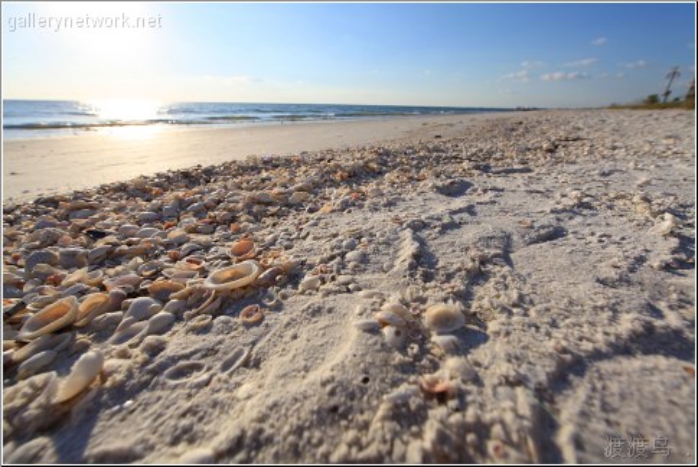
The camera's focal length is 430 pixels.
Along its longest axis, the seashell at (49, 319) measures 5 cm.
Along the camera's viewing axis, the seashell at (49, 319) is 31 cm out.
